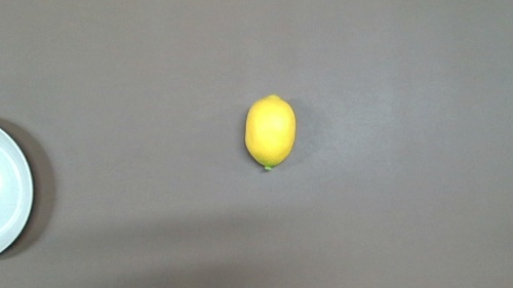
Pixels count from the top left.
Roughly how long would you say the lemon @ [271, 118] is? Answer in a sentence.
The real-world length of the lemon @ [271, 118] comes to approximately 9.1 centimetres.
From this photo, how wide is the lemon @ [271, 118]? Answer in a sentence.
The true width of the lemon @ [271, 118] is 6.0 centimetres.
